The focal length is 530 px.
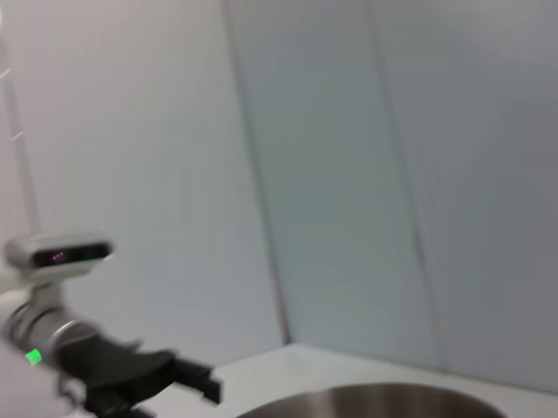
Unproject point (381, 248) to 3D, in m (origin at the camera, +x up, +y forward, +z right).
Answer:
(-0.058, 0.798, 0.146)

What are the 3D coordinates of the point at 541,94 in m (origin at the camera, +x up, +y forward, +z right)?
(0.120, 0.551, 0.265)

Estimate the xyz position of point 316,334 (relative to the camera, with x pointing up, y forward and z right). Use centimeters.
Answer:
(-23.3, 98.6, 6.0)

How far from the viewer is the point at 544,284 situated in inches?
23.23

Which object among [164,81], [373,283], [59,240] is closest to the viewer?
[59,240]

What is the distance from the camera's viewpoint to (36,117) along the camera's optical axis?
0.829 meters

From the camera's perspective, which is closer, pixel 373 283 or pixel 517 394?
pixel 517 394

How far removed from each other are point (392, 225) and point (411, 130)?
0.471 ft

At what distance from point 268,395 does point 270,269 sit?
315 mm

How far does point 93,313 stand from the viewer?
0.856 m

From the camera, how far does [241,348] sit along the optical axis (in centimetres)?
99.1

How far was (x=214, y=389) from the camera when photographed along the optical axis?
1.367 ft

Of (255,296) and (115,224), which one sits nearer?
(115,224)

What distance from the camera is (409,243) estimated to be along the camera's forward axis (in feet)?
2.457

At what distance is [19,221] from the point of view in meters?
0.807

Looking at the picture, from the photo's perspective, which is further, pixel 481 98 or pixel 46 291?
pixel 481 98

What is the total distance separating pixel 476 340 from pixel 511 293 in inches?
3.62

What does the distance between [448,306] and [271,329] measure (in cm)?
41.4

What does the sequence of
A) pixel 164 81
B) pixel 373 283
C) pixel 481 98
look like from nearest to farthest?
1. pixel 481 98
2. pixel 373 283
3. pixel 164 81

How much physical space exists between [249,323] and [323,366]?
0.191 m

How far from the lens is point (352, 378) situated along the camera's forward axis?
785mm

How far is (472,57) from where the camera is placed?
60.9 centimetres

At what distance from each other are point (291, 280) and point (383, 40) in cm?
49.1
